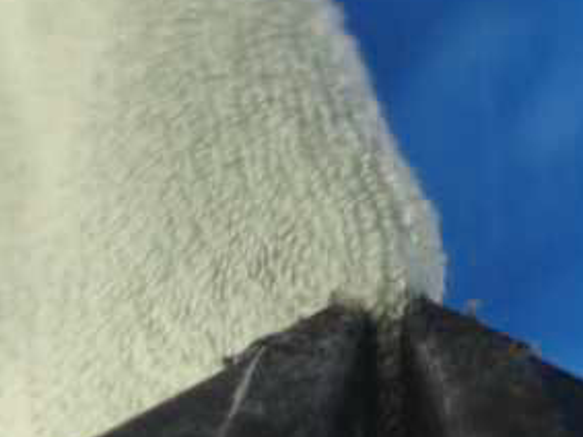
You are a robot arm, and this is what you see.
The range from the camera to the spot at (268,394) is 117 millimetres.
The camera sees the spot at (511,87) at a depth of 309 millimetres.
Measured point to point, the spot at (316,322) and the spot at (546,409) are 38 millimetres apart.
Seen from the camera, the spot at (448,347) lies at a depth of 131 millimetres.
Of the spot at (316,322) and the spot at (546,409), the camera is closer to the spot at (546,409).
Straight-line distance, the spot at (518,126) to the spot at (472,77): 16 millimetres.
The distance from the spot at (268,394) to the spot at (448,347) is 23 millimetres.
